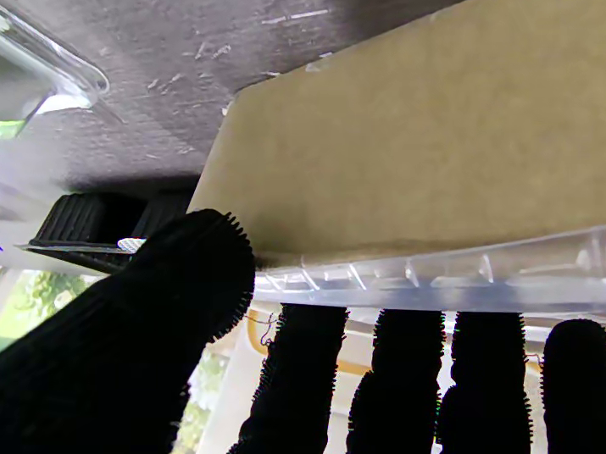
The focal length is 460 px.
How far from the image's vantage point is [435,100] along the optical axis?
0.082m

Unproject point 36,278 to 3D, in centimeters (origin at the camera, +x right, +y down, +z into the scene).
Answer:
(-39.7, 7.9, 75.1)

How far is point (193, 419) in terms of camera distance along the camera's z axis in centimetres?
51.9

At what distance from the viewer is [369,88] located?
9.6cm

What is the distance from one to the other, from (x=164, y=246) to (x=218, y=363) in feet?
1.610

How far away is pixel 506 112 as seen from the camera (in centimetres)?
7.0

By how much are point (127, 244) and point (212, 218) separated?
16.4cm

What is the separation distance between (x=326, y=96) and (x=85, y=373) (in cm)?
7.3

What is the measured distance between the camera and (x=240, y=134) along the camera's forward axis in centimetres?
12.5

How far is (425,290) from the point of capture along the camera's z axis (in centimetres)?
7.5

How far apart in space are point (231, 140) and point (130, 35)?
37 mm

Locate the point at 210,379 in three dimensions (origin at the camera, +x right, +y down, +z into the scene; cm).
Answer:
(-10.3, 17.4, 53.3)

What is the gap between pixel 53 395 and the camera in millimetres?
58

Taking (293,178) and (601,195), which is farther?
(293,178)

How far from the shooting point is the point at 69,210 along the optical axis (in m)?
0.282

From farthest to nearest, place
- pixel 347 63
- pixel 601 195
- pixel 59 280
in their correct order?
pixel 59 280
pixel 347 63
pixel 601 195

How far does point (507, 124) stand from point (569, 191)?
0.017 m

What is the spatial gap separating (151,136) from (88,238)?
0.096 meters

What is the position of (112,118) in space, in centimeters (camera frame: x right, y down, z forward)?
(-6.9, -4.0, 18.3)

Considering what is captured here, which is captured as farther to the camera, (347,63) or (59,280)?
(59,280)

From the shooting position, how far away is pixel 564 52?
68 millimetres

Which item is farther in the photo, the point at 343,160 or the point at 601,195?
the point at 343,160

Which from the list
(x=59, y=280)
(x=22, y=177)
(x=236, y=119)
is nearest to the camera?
(x=236, y=119)
